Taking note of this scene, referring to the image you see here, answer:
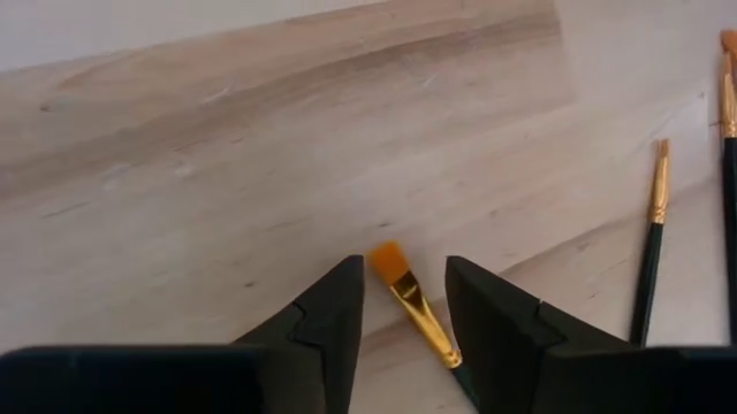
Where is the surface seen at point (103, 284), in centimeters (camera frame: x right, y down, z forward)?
(-6.4, 1.8, 8.8)

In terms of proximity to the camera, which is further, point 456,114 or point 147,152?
point 456,114

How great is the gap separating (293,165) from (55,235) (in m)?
0.06

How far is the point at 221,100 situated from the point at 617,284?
0.15m

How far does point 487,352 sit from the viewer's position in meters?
0.08

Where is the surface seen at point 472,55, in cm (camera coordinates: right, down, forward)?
(3.2, -4.8, 11.6)

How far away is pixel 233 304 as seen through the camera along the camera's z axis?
97 millimetres

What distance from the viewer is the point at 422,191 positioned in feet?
0.37

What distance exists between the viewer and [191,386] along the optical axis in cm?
3.5

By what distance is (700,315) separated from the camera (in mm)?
153

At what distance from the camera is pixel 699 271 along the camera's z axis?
0.500 ft

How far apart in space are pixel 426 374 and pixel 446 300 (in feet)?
0.08

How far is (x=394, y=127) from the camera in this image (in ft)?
0.36

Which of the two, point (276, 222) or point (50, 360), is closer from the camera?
point (50, 360)

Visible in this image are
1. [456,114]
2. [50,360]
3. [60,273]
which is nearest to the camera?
[50,360]

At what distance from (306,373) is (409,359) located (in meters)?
0.07

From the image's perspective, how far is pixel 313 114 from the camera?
0.10 metres

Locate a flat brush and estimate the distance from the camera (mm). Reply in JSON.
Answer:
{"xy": [413, 301], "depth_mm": 110}
